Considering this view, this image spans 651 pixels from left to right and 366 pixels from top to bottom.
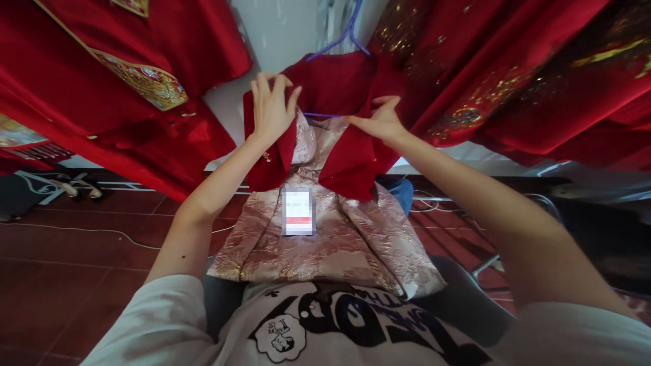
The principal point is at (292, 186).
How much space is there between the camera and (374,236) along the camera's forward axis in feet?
1.157

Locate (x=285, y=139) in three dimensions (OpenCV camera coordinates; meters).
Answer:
(-0.015, -0.133, 0.354)

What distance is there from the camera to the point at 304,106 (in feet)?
1.271

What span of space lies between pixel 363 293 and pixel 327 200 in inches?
10.58

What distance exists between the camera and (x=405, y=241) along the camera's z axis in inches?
14.09

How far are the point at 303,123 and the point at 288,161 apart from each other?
113 millimetres

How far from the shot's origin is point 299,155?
0.399 m

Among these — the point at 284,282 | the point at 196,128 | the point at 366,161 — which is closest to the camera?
the point at 284,282

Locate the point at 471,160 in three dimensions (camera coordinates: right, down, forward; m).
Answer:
(1.043, -0.203, 0.968)

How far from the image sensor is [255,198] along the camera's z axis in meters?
0.477

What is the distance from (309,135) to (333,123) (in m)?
0.077

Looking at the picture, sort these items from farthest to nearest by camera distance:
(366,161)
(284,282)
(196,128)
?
(196,128)
(366,161)
(284,282)

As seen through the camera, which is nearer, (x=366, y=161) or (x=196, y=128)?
(x=366, y=161)

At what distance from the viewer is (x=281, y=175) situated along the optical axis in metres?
0.418

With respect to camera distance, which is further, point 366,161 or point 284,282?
point 366,161

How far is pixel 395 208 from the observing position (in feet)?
1.457

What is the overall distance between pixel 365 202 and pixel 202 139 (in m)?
0.743

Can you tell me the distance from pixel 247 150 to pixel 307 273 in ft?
0.925

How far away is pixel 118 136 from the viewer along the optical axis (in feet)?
1.232

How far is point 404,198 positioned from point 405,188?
1.95 inches

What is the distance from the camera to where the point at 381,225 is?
1.250 ft

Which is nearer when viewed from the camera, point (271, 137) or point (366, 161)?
point (271, 137)

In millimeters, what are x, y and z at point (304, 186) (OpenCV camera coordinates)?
(35, 1, 474)
